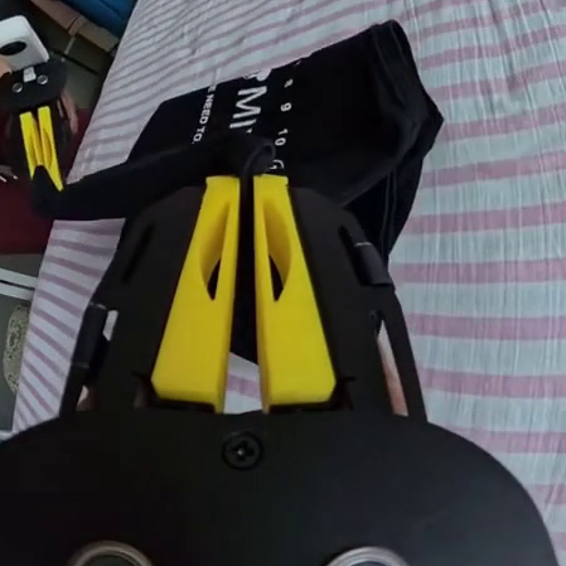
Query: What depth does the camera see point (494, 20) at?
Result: Its depth is about 25.6 centimetres.
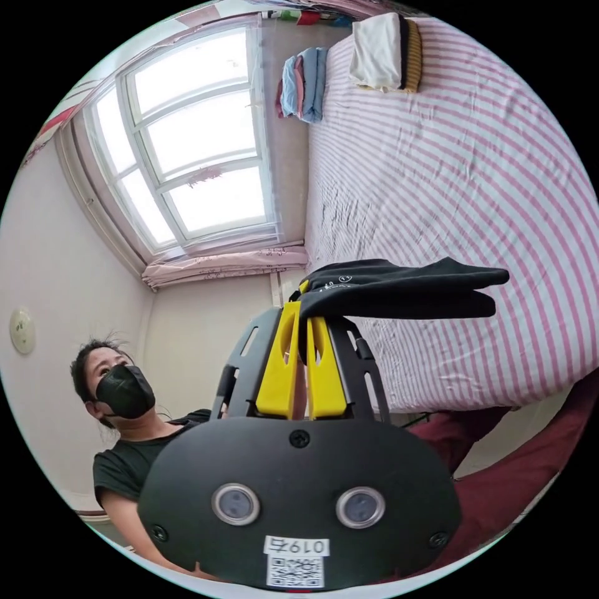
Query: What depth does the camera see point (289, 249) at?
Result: Its depth is about 231.6 centimetres.
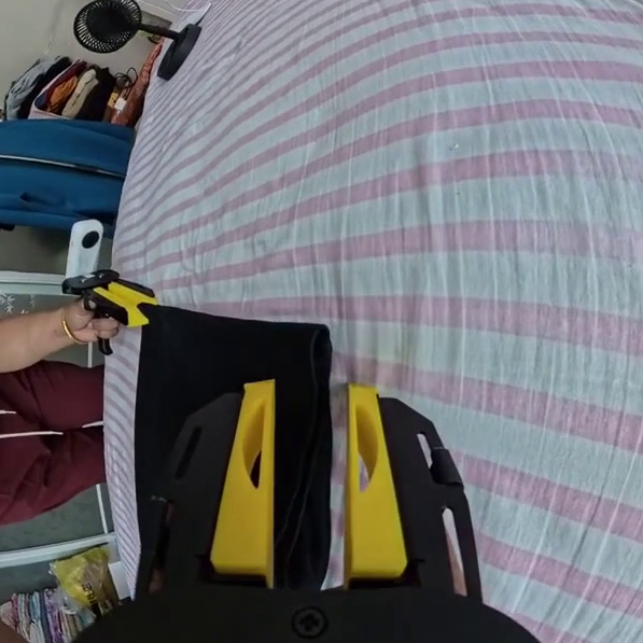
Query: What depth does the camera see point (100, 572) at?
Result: Its depth is about 120.5 centimetres.
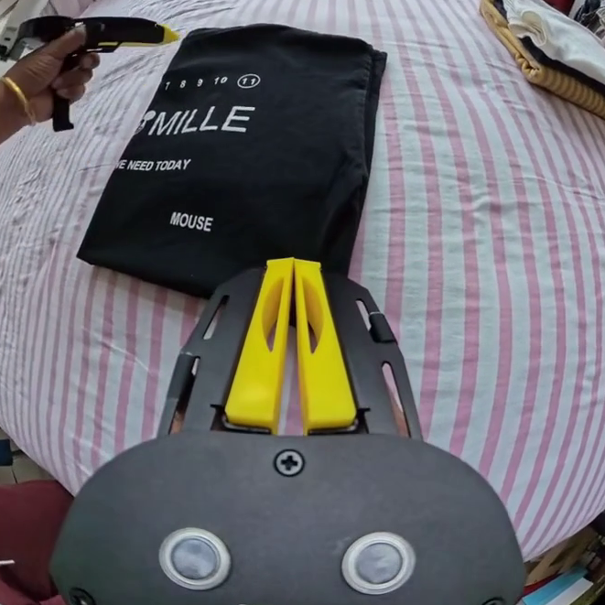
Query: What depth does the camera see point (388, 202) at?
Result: Its depth is about 16.3 centimetres.
